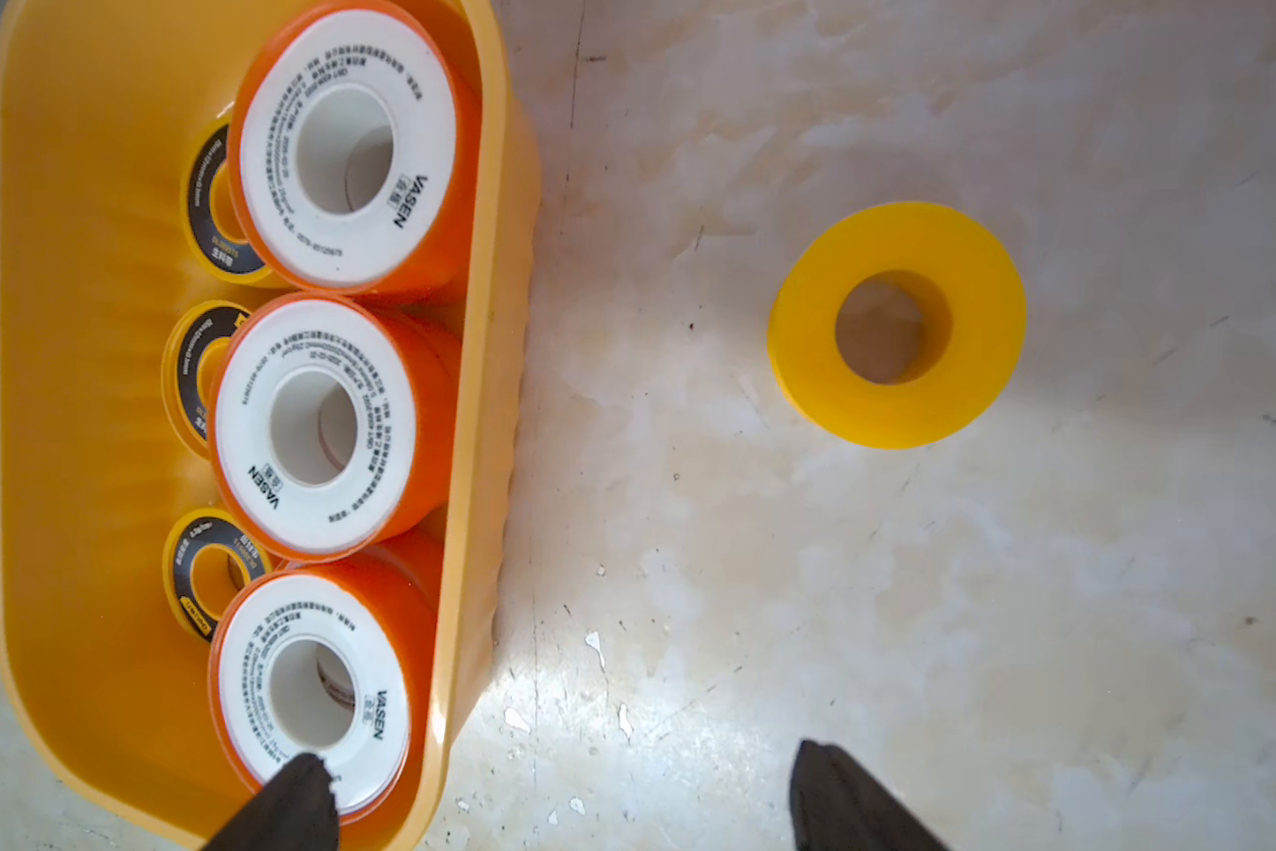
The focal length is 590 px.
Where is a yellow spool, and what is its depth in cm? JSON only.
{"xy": [923, 249], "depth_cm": 14.9}
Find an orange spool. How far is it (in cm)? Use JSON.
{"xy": [352, 113], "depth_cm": 16.6}
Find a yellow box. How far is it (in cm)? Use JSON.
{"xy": [140, 20], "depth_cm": 18.3}
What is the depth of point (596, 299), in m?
0.197
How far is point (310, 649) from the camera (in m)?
0.187
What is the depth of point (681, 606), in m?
0.200
